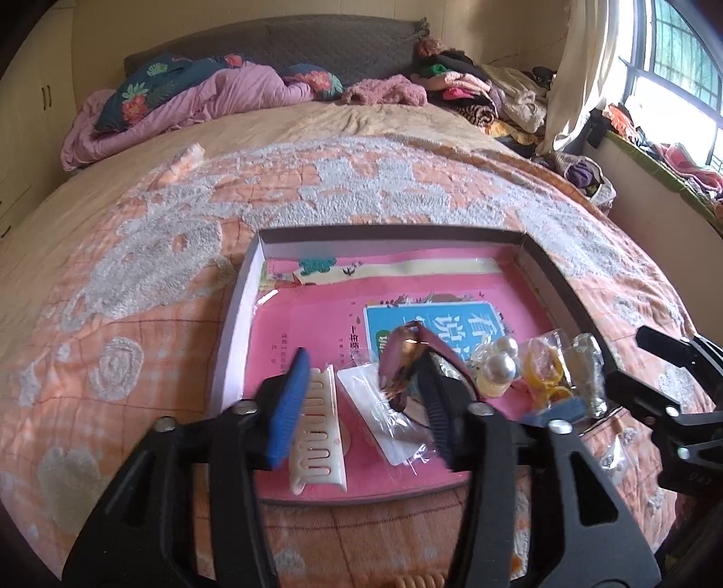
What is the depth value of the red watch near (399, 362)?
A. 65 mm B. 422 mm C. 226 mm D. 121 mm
D
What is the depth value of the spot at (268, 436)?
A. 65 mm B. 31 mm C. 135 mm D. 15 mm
A
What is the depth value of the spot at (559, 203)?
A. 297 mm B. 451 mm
B
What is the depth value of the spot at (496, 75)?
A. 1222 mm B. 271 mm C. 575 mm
A
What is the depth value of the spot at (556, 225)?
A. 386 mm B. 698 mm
A
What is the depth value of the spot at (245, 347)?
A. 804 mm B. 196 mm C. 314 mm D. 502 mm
B
